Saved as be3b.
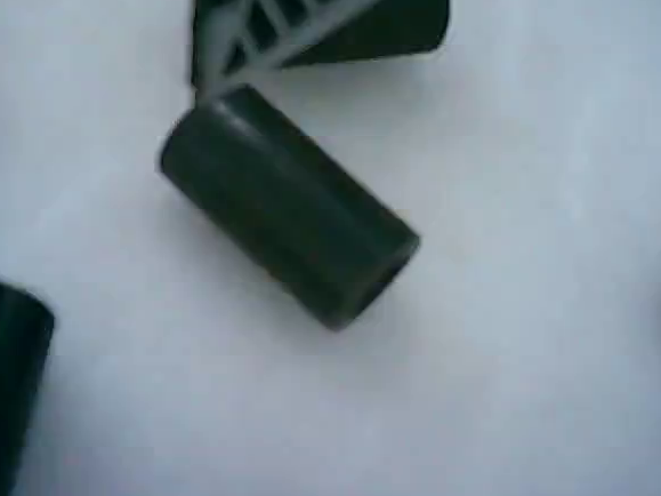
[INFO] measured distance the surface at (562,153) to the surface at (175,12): 137 mm
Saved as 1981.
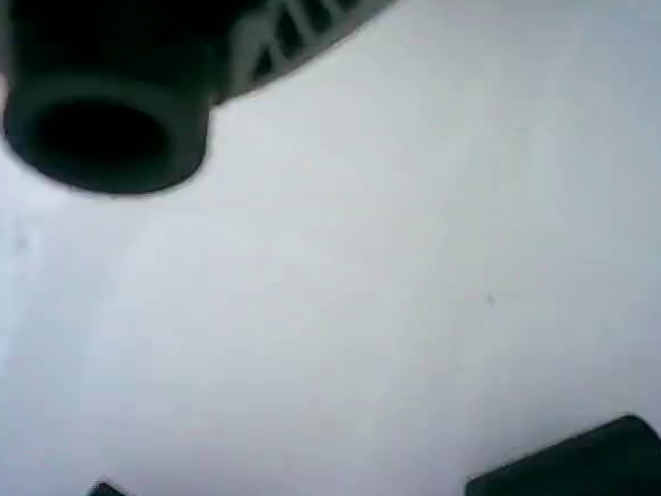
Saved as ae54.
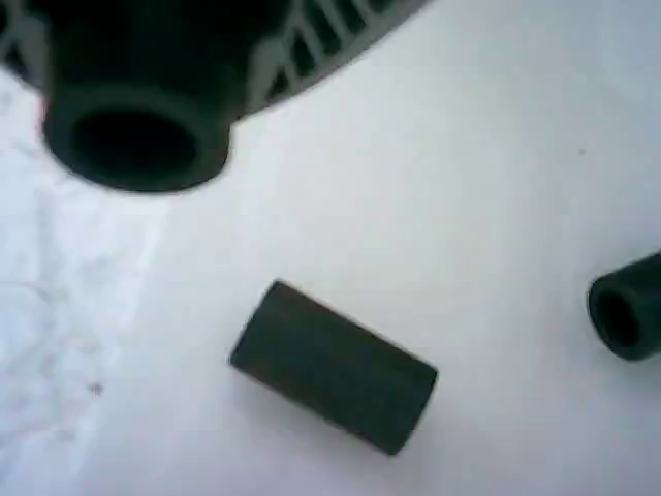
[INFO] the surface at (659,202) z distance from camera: 217 mm
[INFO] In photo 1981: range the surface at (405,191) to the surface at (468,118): 41 mm
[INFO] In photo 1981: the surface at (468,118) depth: 227 mm
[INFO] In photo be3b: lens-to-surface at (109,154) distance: 184 mm
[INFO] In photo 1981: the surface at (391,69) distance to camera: 223 mm
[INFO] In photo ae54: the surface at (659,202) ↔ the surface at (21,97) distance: 294 mm
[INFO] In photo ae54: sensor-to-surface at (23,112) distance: 212 mm
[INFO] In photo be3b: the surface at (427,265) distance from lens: 200 mm
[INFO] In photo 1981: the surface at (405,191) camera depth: 230 mm
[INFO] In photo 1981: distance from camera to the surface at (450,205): 231 mm
